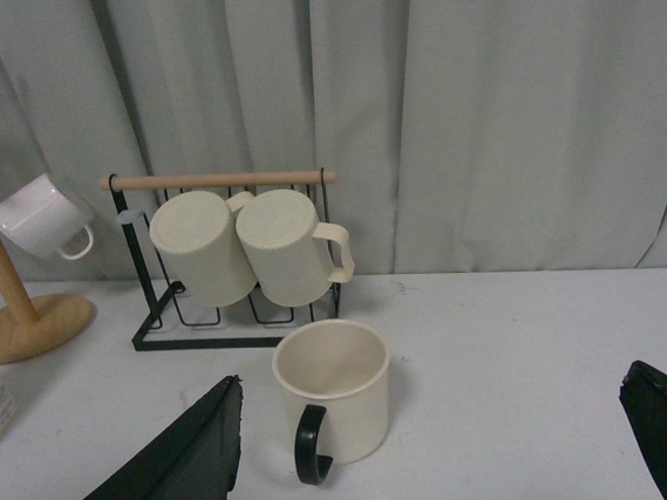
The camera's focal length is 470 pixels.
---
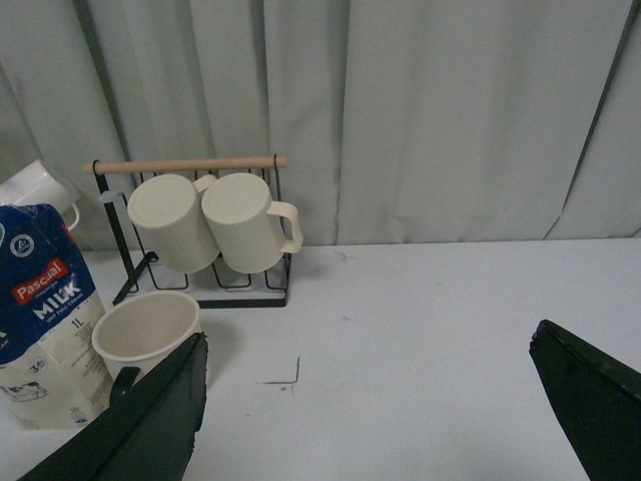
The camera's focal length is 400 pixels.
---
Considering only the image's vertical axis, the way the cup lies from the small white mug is up.
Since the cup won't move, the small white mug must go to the right in the image to meet it.
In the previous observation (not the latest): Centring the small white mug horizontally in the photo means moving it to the right.
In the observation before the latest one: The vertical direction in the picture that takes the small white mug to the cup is down.
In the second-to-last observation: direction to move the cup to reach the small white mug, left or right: left
